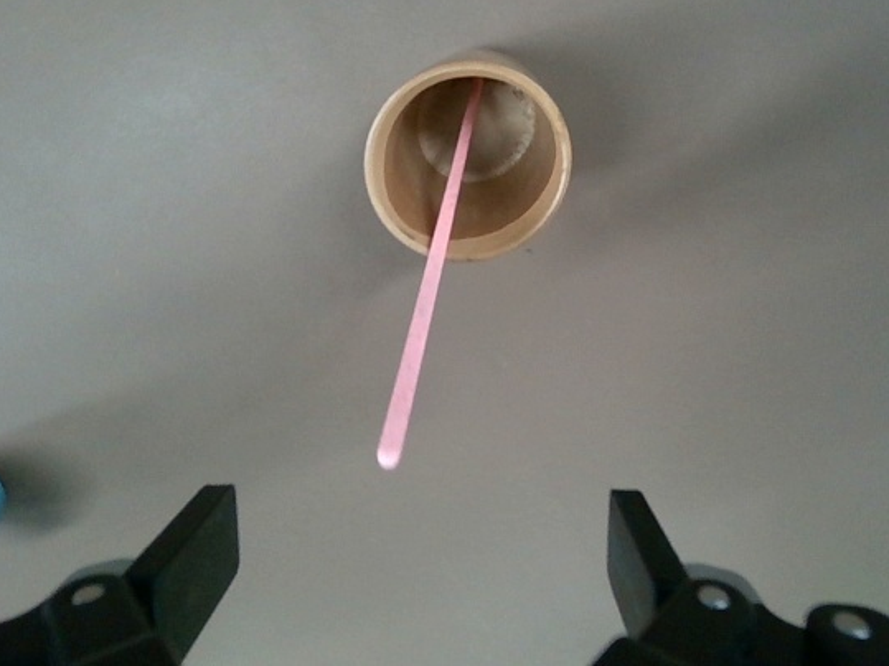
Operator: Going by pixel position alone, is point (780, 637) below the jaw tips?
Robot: Yes.
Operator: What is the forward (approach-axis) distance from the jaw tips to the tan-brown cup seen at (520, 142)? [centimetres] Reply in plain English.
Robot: Around 21 cm forward.
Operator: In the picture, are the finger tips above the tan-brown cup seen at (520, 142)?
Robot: No.
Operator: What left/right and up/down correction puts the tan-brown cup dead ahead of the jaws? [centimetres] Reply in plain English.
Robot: 4 cm to the right and 11 cm up, roughly.
